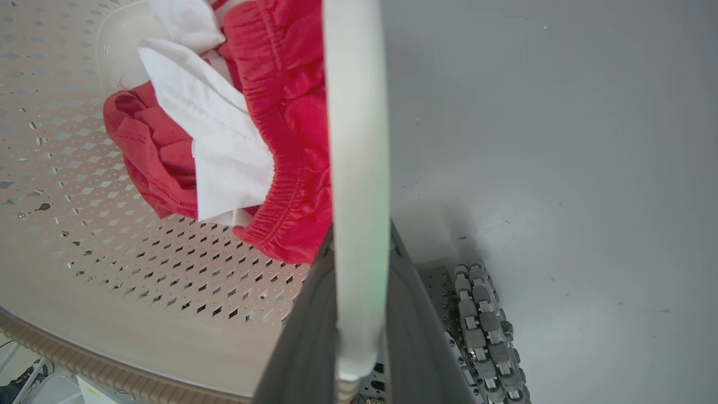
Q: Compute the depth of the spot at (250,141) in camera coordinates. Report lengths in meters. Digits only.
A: 0.165
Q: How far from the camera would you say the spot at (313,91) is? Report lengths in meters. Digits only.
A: 0.150
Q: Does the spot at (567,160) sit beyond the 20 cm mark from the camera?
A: yep
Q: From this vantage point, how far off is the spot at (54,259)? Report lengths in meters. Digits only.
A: 0.198
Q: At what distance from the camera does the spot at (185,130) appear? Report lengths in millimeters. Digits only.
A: 166
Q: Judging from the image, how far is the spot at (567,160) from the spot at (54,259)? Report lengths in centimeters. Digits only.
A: 43.3
